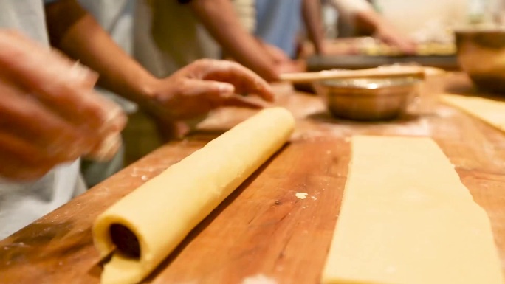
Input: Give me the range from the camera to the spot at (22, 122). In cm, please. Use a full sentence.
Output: The camera sees the spot at (22, 122) at a depth of 67.0 centimeters.
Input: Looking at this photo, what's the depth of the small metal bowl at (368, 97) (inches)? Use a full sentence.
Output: Along the camera's viewing axis, the small metal bowl at (368, 97) is 42.8 inches out.
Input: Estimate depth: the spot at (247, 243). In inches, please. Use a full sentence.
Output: Looking through the camera, the spot at (247, 243) is about 28.9 inches away.
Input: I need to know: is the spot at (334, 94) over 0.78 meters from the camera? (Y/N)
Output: Y
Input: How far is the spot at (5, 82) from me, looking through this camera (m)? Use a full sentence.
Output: The spot at (5, 82) is at a depth of 0.662 meters.
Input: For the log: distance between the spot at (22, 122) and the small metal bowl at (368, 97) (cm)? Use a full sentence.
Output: In the real scene, the spot at (22, 122) and the small metal bowl at (368, 97) are separated by 58.3 centimeters, point to point.
